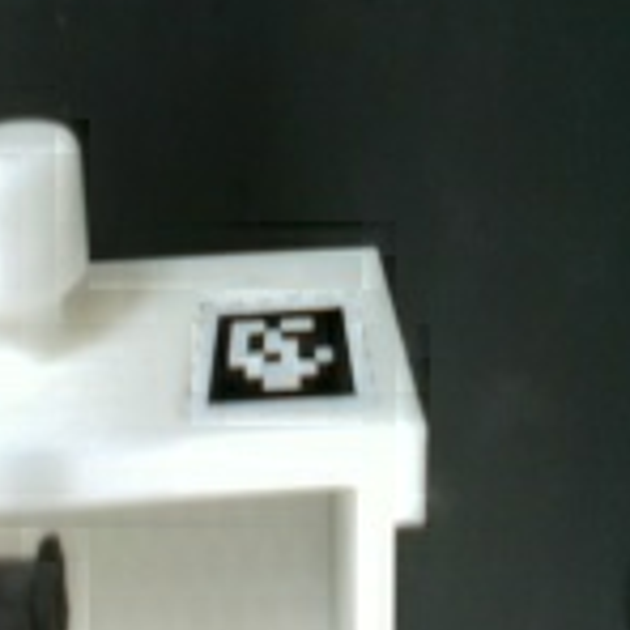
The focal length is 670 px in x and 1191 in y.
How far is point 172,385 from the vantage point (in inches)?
3.56

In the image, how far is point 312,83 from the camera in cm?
16.6

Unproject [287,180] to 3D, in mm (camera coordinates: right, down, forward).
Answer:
(-7, -19, 171)

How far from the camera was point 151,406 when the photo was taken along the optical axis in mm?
87

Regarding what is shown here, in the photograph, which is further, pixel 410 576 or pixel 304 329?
pixel 410 576

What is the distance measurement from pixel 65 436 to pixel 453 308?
11.9 cm

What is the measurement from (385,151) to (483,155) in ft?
0.083

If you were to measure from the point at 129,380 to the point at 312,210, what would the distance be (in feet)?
0.287

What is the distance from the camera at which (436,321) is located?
0.181m

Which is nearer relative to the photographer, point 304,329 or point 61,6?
point 304,329

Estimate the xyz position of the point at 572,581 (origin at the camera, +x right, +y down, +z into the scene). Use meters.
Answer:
(0.074, 0.043, 0.199)

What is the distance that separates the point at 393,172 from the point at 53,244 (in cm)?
10.0

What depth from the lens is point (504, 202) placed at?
6.90 inches

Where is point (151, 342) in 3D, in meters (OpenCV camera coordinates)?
(-0.024, 0.002, 0.098)

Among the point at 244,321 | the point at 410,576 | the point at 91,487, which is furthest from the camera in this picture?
the point at 410,576

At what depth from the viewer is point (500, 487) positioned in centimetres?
19.2

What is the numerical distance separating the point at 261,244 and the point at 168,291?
0.213 ft

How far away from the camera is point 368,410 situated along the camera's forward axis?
0.278 feet

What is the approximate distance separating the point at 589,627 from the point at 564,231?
0.229ft

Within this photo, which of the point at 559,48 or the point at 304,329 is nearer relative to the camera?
the point at 304,329

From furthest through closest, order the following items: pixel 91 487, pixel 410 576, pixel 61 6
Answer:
1. pixel 410 576
2. pixel 61 6
3. pixel 91 487

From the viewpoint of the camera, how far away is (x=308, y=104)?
167 millimetres

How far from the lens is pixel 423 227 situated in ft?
0.575
